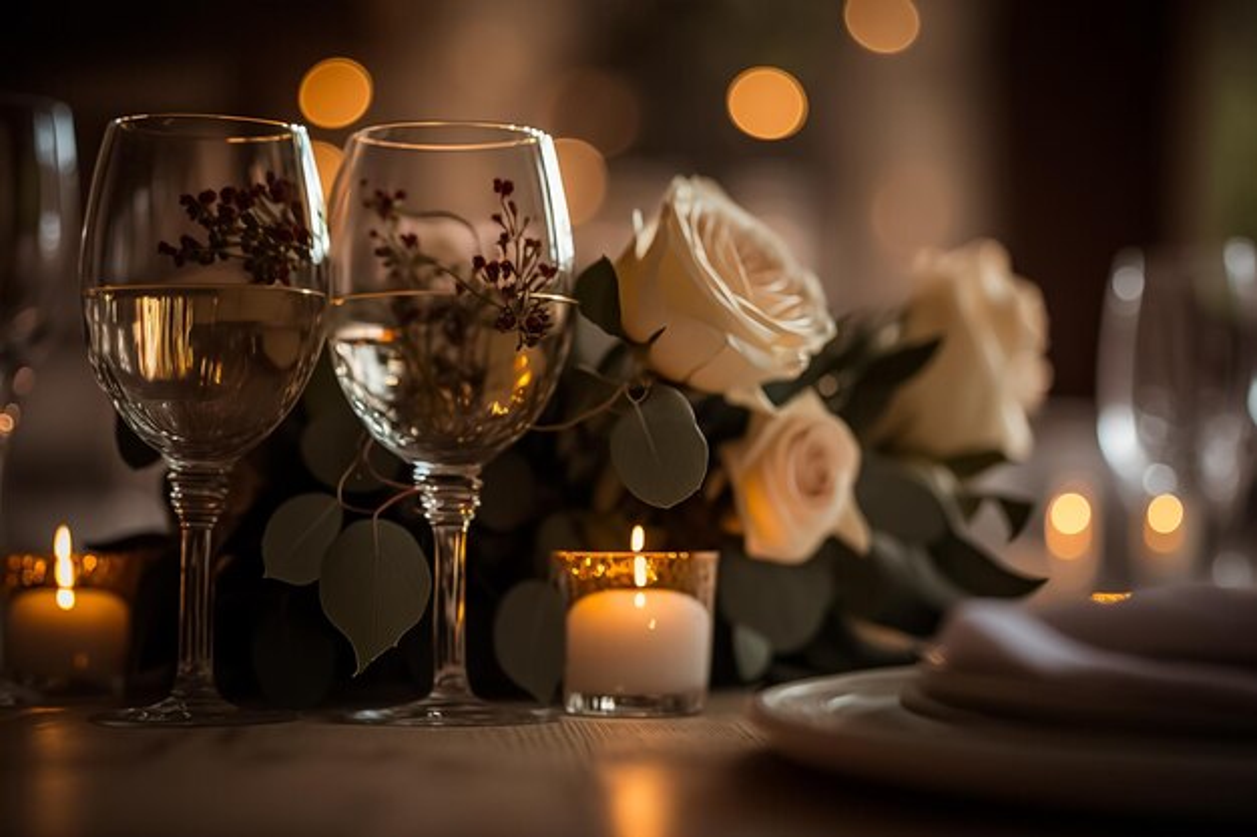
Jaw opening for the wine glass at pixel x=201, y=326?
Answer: roughly 7.1 cm
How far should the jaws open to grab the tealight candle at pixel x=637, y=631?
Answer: roughly 4.7 cm
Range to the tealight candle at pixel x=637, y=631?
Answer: roughly 79.9 cm
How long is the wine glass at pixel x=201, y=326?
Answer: roughly 18.3 cm
